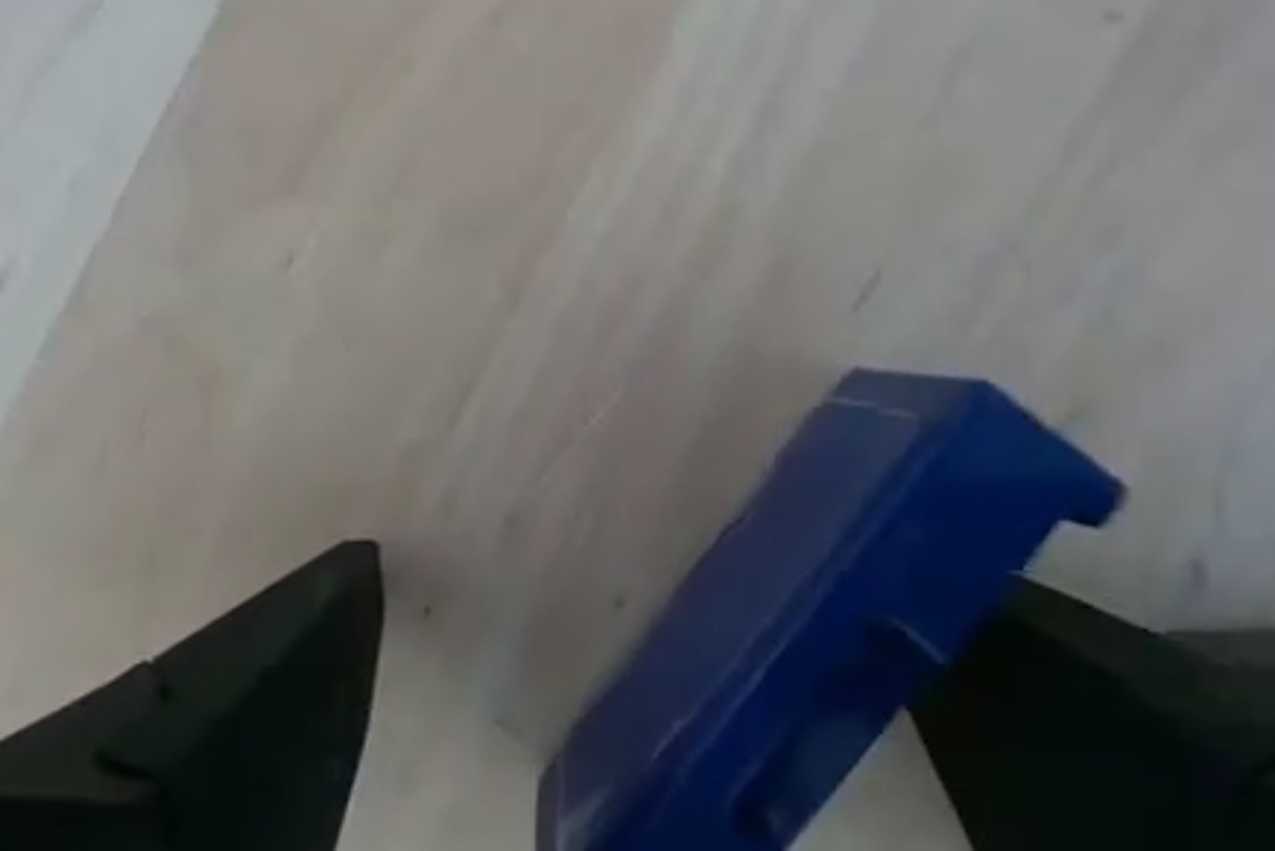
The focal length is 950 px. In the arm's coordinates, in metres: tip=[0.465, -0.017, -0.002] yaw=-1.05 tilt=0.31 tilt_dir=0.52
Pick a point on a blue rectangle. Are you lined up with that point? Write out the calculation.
Blue rectangle: pixel (811, 644)
Spot straight below the gripper: (627, 570)
Error right in the image ≈ 0.012 m
Error up in the image ≈ 0.001 m
Image right, in the arm's axes = (cos(yaw), sin(yaw)) = (cos(-1.05), sin(-1.05)) = (0.498, -0.867)
Image up, in the arm's axes = (-sin(yaw), cos(yaw)) = (0.867, 0.498)
Move = error right × image right + error up × image up = 0.012 × (0.498, -0.867) + 0.001 × (0.867, 0.498) = (0.007, -0.010) m
New position = tip + move = (0.465, -0.017) + (0.007, -0.010) = (0.472, -0.027) m
Length of the move = √(0.007² + (-0.010)²) = 0.012 m
Lined up (within 0.02 m)? 0.012 < 0.02, so yes
